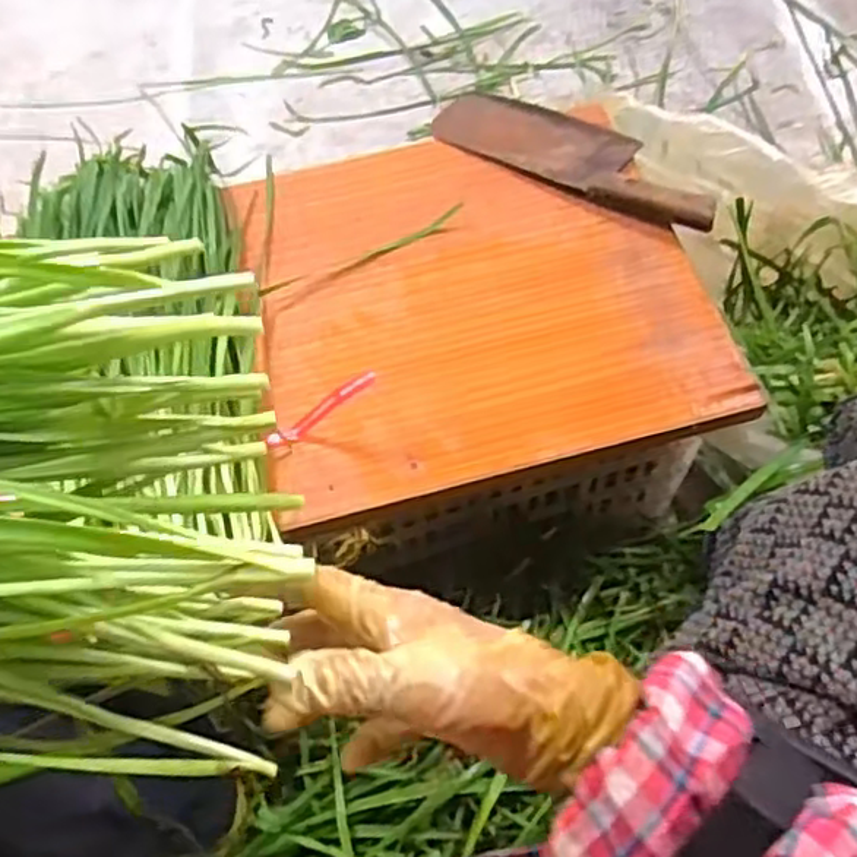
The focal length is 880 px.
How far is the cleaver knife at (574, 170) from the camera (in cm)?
80.3
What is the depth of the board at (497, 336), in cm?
74.0
